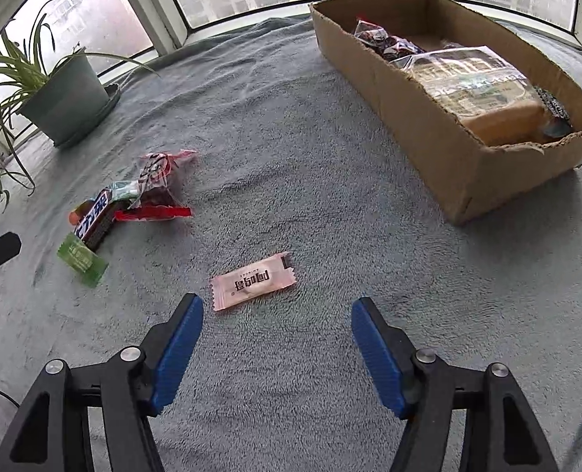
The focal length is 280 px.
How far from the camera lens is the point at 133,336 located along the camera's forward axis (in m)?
0.151

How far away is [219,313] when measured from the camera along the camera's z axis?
0.149 m

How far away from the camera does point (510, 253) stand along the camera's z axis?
127 millimetres

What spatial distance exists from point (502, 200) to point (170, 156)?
0.745 ft

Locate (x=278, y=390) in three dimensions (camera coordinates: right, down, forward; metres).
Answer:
(-0.005, 0.077, 0.123)

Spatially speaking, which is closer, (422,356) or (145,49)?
(422,356)

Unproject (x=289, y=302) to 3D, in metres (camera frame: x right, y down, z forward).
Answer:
(-0.001, 0.035, 0.145)

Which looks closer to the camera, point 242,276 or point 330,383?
point 330,383

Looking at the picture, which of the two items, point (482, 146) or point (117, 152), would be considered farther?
point (117, 152)

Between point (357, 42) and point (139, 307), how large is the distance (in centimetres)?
23.3

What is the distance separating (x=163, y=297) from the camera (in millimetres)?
161

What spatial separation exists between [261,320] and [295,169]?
10.2 centimetres

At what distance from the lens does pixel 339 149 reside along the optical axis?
18.8 centimetres

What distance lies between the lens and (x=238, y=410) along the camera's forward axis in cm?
12.0

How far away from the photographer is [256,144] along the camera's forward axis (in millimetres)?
208

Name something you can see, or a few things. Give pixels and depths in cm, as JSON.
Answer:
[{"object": "pink sachet", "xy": [252, 287], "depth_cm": 15.0}, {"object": "grey blanket", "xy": [318, 215], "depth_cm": 16.7}]

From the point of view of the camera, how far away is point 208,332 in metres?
0.145

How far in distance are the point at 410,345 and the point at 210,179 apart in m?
0.176
